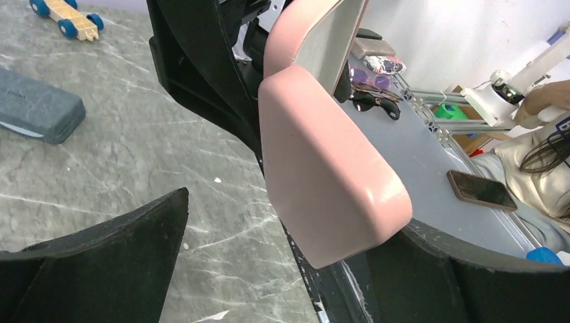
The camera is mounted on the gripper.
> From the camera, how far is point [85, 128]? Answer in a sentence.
That's 0.392 m.
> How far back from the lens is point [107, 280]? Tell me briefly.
Roughly 0.082 m from the viewpoint.
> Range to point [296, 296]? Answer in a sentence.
The depth is 0.361 m.
